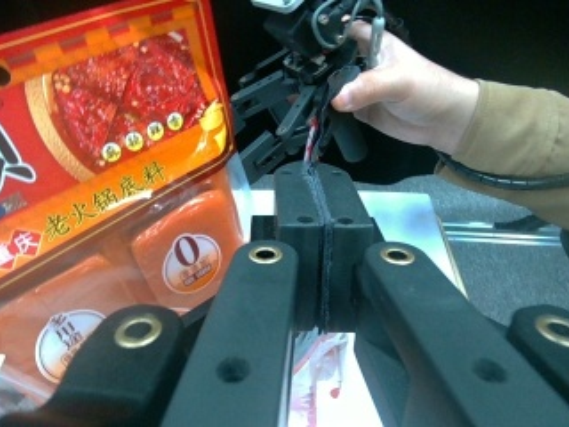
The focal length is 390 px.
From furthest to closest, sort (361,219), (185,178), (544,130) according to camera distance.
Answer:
1. (544,130)
2. (185,178)
3. (361,219)

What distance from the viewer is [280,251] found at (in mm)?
82

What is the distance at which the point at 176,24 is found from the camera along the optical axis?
0.594ft

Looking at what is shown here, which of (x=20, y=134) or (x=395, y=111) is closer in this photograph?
(x=20, y=134)

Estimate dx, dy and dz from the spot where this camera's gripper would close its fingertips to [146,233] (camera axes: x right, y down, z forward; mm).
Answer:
(-74, 15, 87)

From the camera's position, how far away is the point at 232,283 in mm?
71

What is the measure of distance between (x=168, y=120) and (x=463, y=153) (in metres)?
0.26

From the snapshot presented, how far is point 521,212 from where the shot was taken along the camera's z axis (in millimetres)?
1391

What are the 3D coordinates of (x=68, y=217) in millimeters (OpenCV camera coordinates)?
(-97, 2, 172)

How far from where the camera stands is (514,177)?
0.33 m

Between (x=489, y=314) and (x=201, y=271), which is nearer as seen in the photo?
(x=201, y=271)

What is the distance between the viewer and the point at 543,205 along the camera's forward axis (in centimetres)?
33.8

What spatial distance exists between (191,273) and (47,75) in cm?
11.7

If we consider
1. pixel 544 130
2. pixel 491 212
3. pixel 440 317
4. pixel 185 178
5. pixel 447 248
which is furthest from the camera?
pixel 491 212

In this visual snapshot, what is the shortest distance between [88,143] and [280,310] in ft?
0.47

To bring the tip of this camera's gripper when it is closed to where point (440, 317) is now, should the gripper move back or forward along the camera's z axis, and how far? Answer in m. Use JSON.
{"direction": "back", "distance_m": 0.046}

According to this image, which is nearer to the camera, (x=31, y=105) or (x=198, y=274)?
(x=31, y=105)

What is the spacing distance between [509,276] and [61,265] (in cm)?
128.3

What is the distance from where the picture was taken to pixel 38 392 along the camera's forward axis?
0.18 metres

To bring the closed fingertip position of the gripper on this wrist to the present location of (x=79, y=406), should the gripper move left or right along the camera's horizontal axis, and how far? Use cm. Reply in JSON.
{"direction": "left", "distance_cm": 3.0}

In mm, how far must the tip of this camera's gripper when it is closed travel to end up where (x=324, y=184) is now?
10

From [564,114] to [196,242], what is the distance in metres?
0.30

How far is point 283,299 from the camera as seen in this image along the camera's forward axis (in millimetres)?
67

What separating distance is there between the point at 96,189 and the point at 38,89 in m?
0.05

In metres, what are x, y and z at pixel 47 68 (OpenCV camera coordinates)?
(-0.095, -0.058, 0.154)

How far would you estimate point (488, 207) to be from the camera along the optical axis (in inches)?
56.11

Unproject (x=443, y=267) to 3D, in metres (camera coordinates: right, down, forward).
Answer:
(0.148, 0.051, 0.358)
